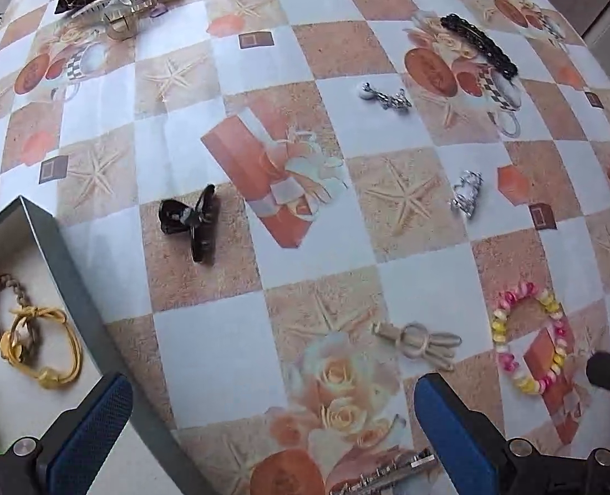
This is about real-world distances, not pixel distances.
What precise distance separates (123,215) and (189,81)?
0.108 meters

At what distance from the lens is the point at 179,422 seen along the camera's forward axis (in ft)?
0.521

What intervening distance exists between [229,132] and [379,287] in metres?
0.131

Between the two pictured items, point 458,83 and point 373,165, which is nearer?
point 373,165

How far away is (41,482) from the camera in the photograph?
43 millimetres

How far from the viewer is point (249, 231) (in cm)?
18.8

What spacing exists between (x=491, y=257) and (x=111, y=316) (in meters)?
0.232

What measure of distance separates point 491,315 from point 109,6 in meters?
0.379

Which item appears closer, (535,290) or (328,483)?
(328,483)

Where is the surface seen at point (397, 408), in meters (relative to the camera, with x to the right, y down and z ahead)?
(0.053, 0.087, 0.168)

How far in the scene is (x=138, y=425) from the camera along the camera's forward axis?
0.418 feet

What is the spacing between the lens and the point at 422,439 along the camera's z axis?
0.539ft

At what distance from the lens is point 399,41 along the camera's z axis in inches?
9.30

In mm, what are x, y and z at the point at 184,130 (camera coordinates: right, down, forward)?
(-76, -77, 203)

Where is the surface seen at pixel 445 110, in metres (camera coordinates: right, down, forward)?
(0.103, -0.100, 0.220)

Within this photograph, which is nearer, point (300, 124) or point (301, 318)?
point (301, 318)

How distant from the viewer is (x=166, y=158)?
19.7 centimetres

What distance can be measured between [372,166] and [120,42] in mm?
237

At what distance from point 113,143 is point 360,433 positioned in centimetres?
23.8

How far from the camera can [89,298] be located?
0.554 feet

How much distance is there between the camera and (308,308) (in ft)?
0.590

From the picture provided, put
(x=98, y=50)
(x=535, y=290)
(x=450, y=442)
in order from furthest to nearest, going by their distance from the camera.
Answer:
(x=98, y=50)
(x=535, y=290)
(x=450, y=442)

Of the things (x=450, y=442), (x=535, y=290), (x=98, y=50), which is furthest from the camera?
(x=98, y=50)
